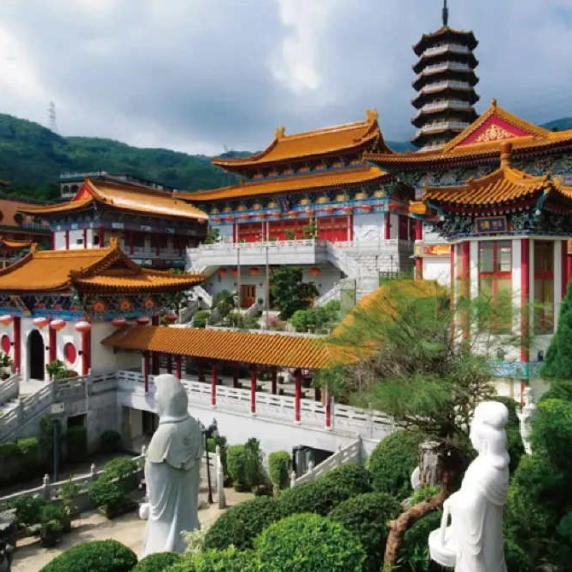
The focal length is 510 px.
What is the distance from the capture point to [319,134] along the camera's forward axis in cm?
3472

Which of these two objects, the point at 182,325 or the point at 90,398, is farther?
the point at 182,325

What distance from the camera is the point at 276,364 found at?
1403 cm

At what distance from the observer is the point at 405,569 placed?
742cm

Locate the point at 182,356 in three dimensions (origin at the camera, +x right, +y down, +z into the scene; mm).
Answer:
(-3488, 2367, 17428)

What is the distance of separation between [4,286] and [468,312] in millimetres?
18900

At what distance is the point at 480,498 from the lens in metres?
5.06

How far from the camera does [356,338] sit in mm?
8257

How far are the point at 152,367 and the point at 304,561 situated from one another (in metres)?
14.1

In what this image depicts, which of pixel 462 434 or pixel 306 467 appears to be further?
pixel 306 467

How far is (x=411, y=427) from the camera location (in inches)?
311

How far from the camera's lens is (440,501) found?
23.7 feet

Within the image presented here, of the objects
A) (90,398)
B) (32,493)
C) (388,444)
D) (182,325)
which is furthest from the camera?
(182,325)

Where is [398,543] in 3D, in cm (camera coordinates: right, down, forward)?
(157, 359, 720)

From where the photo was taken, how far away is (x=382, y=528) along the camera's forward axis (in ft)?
24.7

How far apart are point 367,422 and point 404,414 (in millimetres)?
6273

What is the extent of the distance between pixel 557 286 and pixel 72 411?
51.9 ft

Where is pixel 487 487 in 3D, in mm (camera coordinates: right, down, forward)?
(1976, 1970, 5018)

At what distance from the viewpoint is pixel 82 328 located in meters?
18.6

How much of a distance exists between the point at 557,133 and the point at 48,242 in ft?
150

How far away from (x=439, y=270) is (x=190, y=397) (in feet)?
34.7

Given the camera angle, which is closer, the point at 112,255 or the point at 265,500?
the point at 265,500

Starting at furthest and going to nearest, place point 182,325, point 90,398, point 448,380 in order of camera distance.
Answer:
point 182,325
point 90,398
point 448,380
